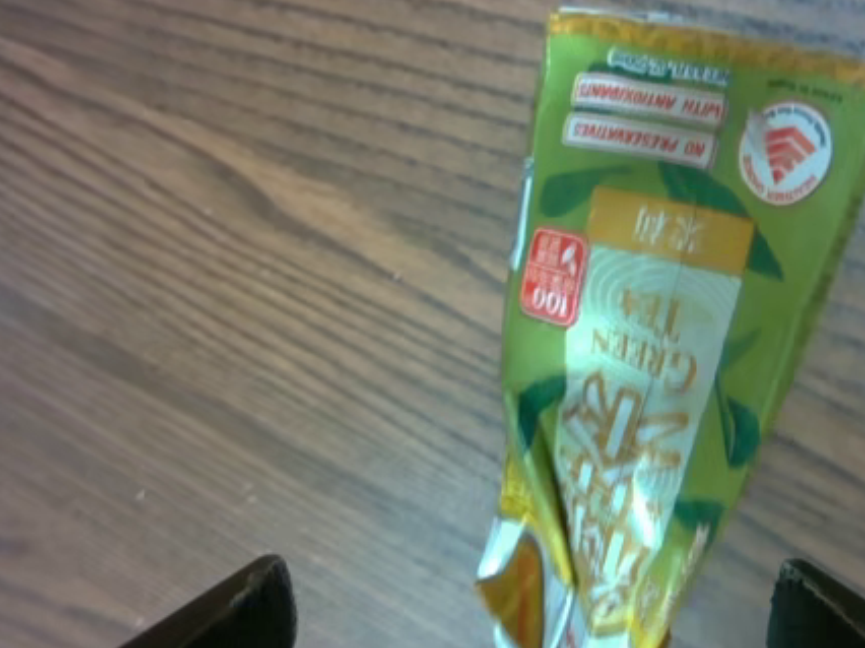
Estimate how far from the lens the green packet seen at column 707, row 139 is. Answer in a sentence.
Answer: From the viewpoint of this photo, the green packet is 9.8 cm away.
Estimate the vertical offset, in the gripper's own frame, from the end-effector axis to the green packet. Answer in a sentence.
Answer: In the tool frame, the up-or-down offset from the tool line to the green packet is 5.9 cm up.
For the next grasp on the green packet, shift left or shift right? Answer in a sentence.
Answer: The green packet is positioned to the gripper's right.
